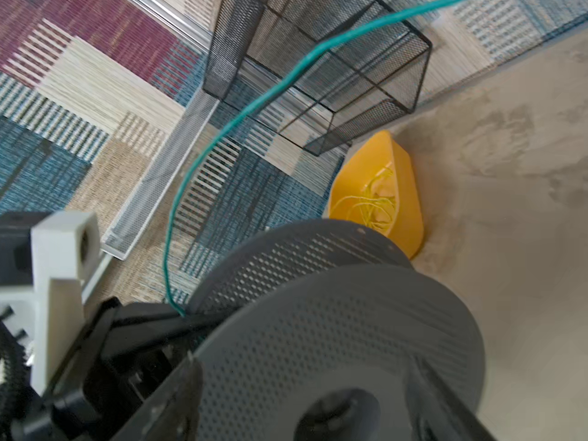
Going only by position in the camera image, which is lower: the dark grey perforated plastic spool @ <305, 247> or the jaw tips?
the jaw tips
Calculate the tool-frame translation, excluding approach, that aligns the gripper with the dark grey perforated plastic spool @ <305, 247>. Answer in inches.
right: 0.2 inches; down: 1.3 inches
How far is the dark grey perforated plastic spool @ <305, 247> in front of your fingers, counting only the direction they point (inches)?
4.4 inches
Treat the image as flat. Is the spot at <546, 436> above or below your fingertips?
below
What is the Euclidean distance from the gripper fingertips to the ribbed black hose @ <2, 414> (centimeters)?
19.1 centimeters
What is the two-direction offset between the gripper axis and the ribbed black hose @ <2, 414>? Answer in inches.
left: 6.5 inches; down: 3.5 inches
